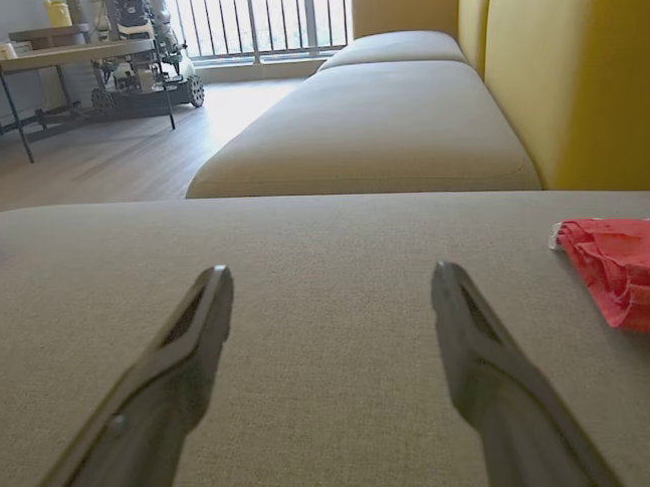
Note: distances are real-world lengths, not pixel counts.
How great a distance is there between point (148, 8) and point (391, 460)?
3.273 meters

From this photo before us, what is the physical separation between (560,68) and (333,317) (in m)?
0.577

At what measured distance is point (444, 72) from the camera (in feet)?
4.567

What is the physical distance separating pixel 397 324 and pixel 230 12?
4.391 meters

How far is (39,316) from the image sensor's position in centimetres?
38.3

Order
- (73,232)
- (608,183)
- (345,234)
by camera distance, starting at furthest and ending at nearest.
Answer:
(608,183), (73,232), (345,234)

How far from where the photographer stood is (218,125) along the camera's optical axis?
2770 millimetres

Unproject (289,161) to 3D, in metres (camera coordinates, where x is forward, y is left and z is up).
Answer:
(0.799, 0.057, 0.133)

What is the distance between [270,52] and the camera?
4.222 m

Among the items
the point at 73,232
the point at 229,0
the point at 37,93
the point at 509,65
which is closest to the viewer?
the point at 73,232

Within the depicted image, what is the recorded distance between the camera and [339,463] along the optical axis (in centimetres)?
25.0

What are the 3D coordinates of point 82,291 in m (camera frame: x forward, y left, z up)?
(0.408, 0.200, -0.040)

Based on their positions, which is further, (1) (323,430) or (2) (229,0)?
(2) (229,0)

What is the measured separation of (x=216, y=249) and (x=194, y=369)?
0.372 meters

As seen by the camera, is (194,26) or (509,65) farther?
(194,26)

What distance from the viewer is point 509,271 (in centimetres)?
37.2

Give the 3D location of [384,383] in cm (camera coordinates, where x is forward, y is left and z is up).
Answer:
(28.8, -3.4, -8.1)

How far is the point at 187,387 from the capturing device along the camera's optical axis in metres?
0.082

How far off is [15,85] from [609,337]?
3.236 metres

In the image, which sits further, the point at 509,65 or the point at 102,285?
the point at 509,65

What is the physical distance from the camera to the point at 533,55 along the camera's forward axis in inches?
34.59

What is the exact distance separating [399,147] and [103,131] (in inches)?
100.31

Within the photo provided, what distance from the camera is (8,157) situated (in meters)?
2.522
